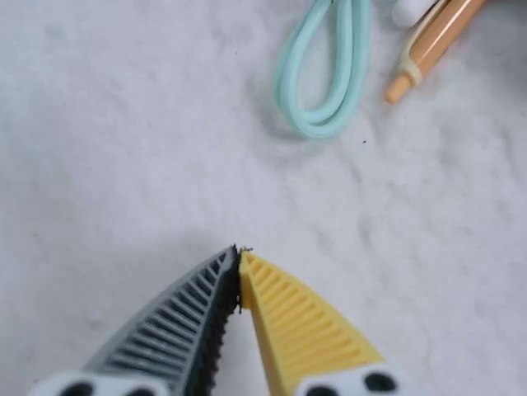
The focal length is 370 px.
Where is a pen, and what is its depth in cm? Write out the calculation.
Position in the image: (433, 45)
Edge pixels: (414, 33), (442, 55)
Apparent size = sqrt((442 - 414)^2 + (55 - 33)^2) = 36 px
Actual size ≈ 1.5 cm
Distance from the camera = focal length * actual size / apparent size = 370 * 1.5 / 36 = 15.4 cm
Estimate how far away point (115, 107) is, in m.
0.176
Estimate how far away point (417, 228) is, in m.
0.164
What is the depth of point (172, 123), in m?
0.171
